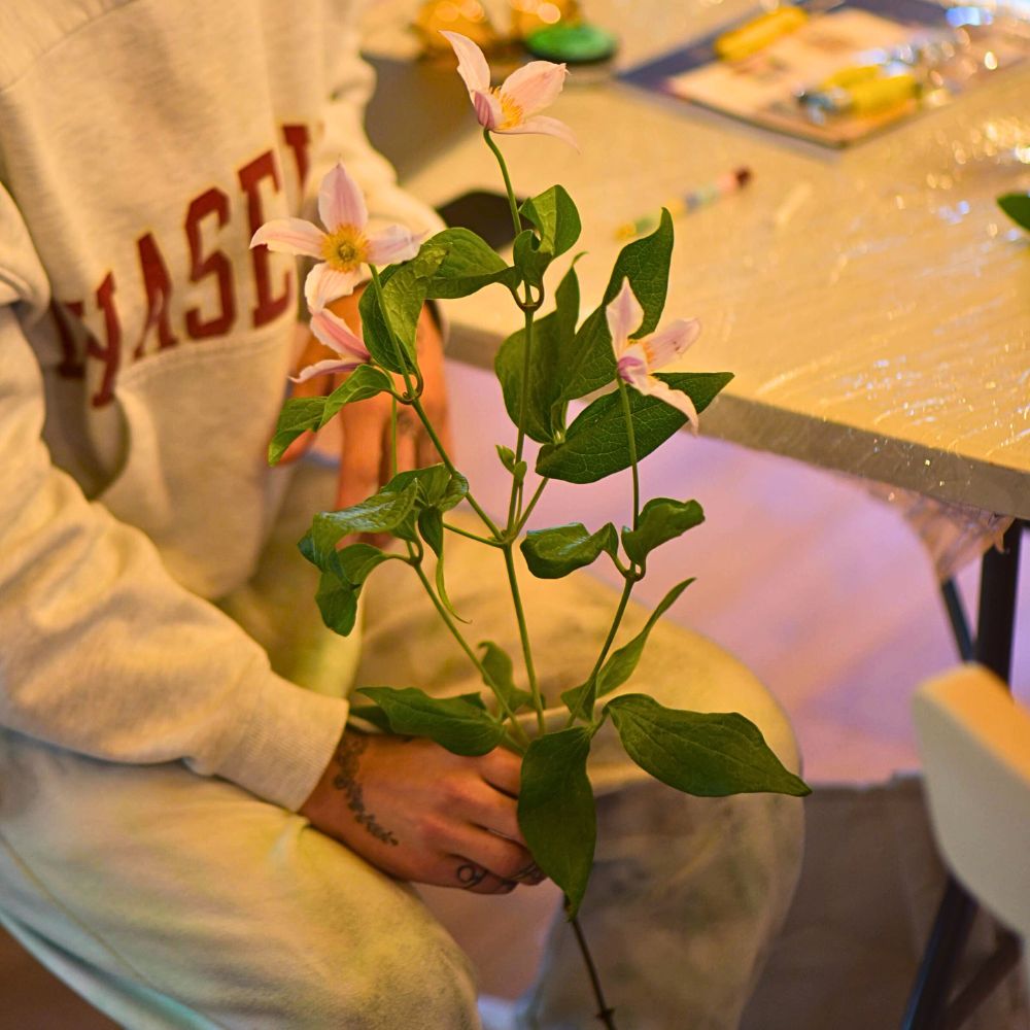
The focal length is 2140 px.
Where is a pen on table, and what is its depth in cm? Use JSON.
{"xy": [688, 202], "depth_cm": 153.2}
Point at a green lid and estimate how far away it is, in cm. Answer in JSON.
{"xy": [571, 43], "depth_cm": 172.5}
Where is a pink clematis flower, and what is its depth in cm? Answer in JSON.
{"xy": [337, 240], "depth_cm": 105.4}
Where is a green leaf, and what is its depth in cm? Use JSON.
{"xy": [699, 750], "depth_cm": 111.5}
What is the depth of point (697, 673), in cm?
138.5
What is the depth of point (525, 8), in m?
1.767
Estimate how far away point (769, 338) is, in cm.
137.5
